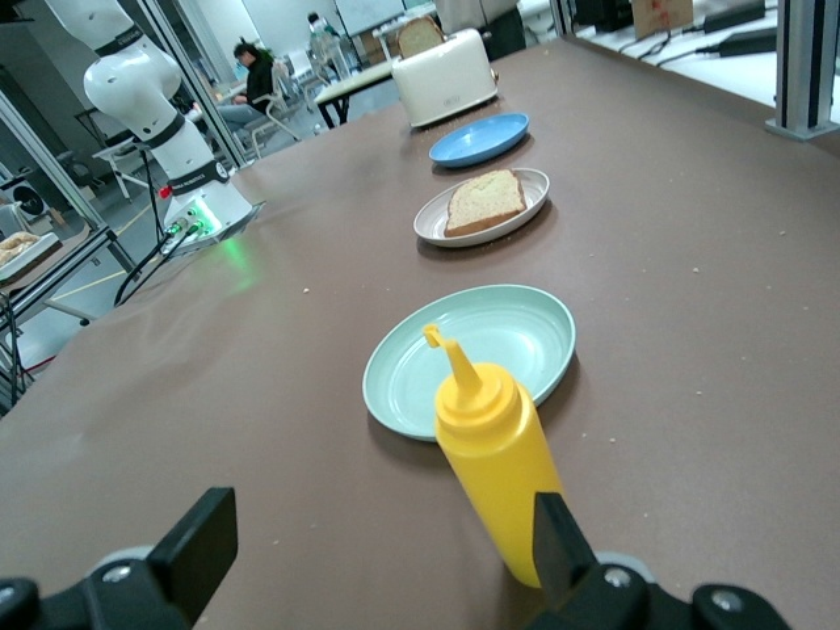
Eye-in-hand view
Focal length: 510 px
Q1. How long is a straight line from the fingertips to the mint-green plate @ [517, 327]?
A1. 34.6 cm

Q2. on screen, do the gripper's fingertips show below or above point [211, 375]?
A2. below

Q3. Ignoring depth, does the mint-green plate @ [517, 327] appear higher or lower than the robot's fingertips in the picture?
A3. higher

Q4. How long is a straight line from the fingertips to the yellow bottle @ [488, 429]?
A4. 6.4 cm

